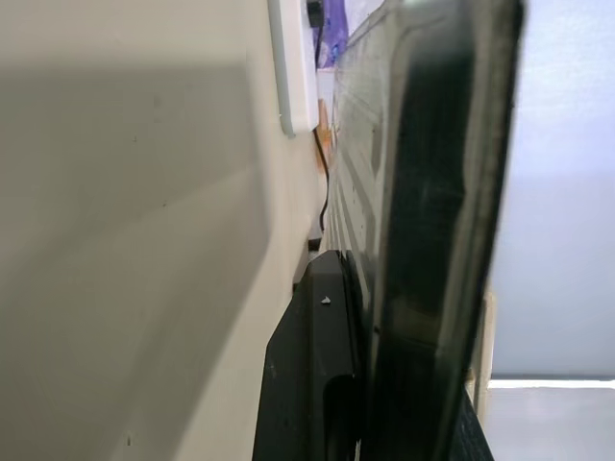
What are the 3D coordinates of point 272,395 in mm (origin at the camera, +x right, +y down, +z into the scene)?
(-6, 26, 60)

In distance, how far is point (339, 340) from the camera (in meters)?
0.063

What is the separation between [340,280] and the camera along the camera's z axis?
0.077m

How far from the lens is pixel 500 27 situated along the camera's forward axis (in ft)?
0.146

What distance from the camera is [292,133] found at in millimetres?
365

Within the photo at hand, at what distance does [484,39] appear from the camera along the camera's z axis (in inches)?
1.78

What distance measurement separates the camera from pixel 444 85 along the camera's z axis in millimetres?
47

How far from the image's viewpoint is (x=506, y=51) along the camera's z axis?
0.148 ft

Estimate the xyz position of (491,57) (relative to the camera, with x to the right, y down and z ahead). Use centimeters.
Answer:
(2.2, -2.1, 4.5)

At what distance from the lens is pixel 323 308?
6.9cm

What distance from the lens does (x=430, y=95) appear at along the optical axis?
0.048 meters

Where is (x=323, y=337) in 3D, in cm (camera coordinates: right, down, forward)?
(0.3, 1.8, 6.4)
